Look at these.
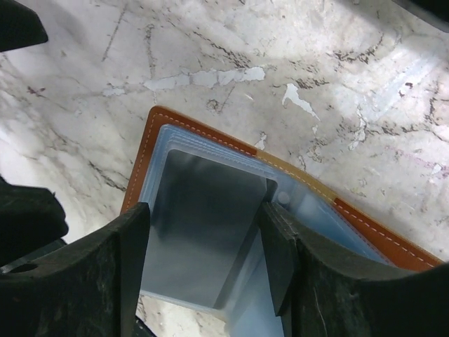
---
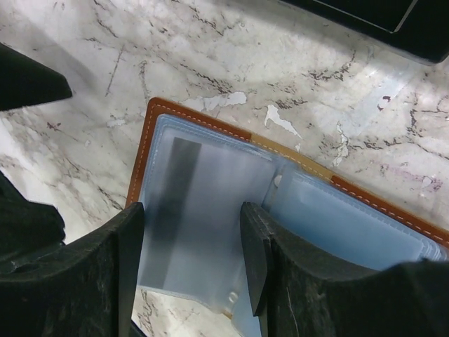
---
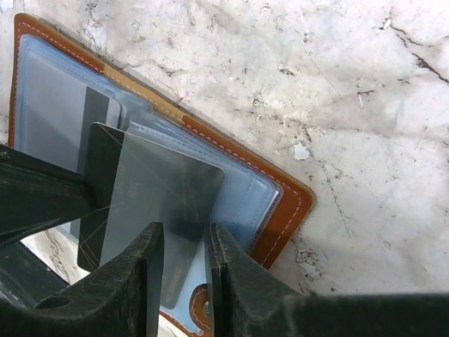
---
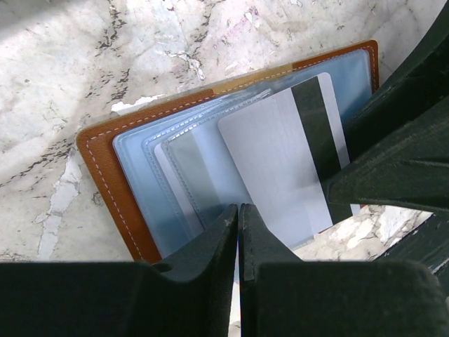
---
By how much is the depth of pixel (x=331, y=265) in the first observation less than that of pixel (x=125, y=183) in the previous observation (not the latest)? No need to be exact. 4 inches.
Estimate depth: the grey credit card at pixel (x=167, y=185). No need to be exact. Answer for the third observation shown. ~6 inches.
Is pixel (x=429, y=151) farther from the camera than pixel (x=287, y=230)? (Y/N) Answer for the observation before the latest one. N.
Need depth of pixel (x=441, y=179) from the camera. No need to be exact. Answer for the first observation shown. ~5 inches.
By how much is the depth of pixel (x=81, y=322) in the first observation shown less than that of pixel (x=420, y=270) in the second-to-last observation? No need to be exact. 2 inches.
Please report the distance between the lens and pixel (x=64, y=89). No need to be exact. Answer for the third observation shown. ~7 inches.
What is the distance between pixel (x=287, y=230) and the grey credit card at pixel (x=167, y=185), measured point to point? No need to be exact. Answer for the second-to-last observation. ~2 inches.
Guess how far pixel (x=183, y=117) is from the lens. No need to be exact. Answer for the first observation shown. ~6 inches.
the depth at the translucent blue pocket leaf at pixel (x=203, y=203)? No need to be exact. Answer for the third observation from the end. ~6 inches.
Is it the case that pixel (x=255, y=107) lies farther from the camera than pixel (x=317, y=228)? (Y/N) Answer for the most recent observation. N.
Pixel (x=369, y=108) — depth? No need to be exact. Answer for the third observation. ~5 inches.
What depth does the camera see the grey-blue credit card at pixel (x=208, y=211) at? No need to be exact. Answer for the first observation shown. ~6 inches.
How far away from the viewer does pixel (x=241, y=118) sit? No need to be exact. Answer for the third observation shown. ~5 inches.
